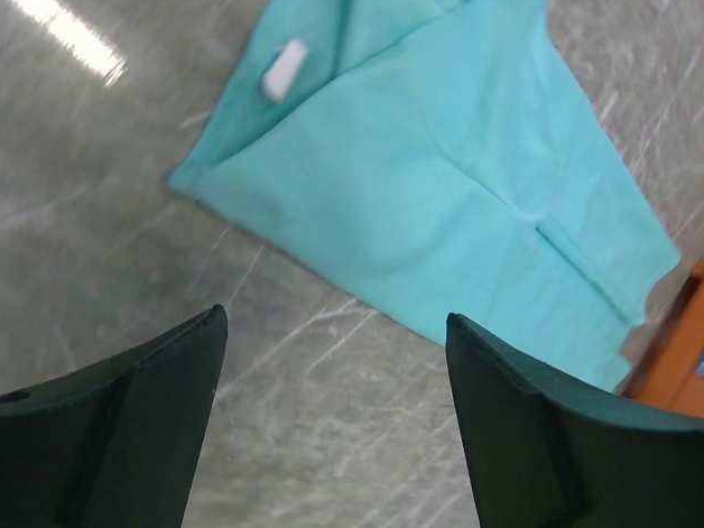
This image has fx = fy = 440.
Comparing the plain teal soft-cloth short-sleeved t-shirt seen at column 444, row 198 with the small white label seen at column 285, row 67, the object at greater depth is the plain teal soft-cloth short-sleeved t-shirt.
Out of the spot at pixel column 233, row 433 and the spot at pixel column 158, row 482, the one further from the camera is the spot at pixel column 233, row 433.
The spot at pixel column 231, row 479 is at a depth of 0.270 m.
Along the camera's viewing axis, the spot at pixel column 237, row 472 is 0.271 m out.
